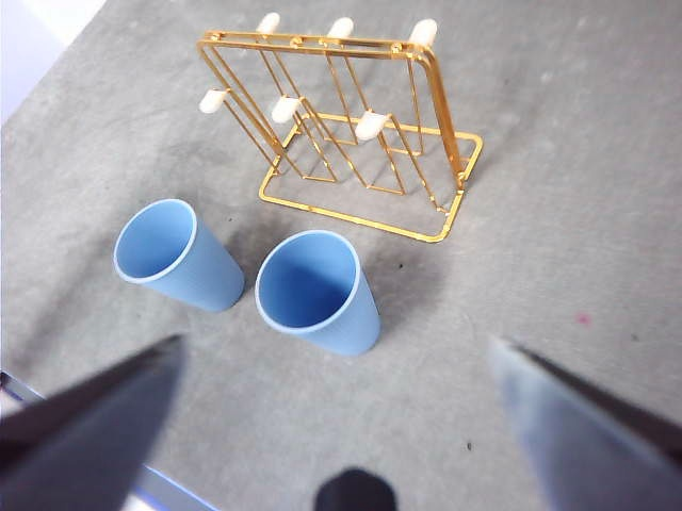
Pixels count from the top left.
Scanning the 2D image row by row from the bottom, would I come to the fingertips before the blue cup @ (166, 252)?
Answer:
Yes.
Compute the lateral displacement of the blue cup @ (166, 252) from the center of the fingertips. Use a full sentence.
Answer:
The left/right gap between the gripper fingers and the blue cup @ (166, 252) measures 182 millimetres to the left.
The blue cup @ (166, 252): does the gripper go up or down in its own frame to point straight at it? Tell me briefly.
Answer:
It's down in the gripper's frame.
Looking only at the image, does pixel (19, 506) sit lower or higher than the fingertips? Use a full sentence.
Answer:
Pixel (19, 506) is lower in the image.
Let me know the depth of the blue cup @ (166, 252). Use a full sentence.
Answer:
From the lens, the blue cup @ (166, 252) is about 480 millimetres away.
